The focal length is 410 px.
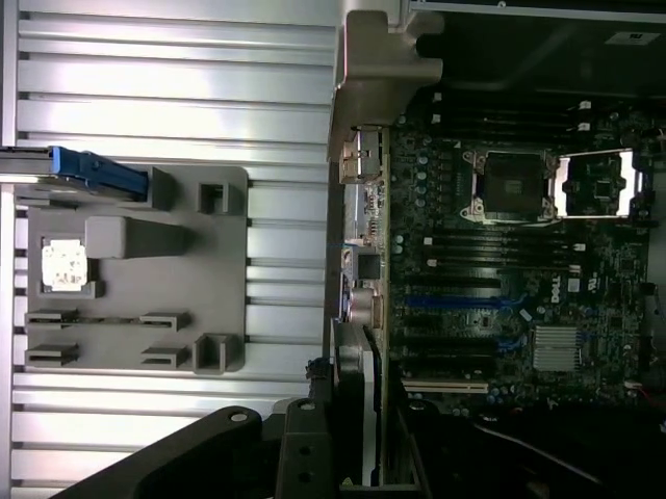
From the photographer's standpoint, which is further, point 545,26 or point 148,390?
point 148,390

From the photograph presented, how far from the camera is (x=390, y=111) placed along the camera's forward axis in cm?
12.5

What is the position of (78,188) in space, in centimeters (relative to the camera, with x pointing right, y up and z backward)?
(-18.2, 4.8, -29.2)

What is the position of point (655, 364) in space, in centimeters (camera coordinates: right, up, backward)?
(32.5, -11.1, -40.7)

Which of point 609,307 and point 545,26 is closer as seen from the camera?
point 545,26

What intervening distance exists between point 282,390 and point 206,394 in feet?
0.26

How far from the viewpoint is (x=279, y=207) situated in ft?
1.36

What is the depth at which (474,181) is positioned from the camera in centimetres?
39.5

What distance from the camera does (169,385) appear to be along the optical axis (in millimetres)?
421

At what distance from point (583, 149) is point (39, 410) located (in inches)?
24.20

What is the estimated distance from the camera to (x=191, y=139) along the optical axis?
1.356ft

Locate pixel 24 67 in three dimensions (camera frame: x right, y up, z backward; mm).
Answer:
(-313, 191, -412)

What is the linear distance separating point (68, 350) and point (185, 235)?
0.16 metres

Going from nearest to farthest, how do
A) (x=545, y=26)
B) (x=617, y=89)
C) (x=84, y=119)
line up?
(x=545, y=26) → (x=617, y=89) → (x=84, y=119)

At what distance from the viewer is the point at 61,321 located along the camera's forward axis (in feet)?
1.27

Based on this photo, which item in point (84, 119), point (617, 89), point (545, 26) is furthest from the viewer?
point (84, 119)

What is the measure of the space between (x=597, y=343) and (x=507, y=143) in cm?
22.0

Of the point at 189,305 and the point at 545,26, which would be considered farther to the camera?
the point at 189,305

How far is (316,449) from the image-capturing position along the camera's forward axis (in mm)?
84

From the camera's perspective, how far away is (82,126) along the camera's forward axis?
16.26 inches

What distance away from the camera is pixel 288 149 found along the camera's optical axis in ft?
1.36

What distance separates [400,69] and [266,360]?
360mm

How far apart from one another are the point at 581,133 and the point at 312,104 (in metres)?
0.26
